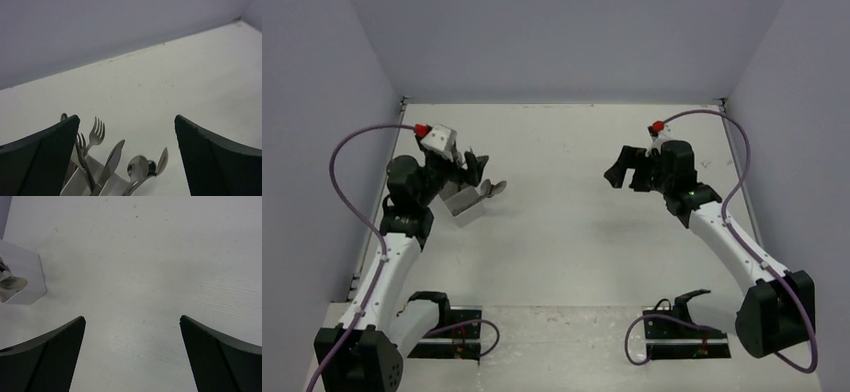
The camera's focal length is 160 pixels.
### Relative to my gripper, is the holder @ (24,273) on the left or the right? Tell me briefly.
Left, judging by the image.

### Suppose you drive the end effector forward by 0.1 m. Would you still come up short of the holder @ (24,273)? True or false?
True

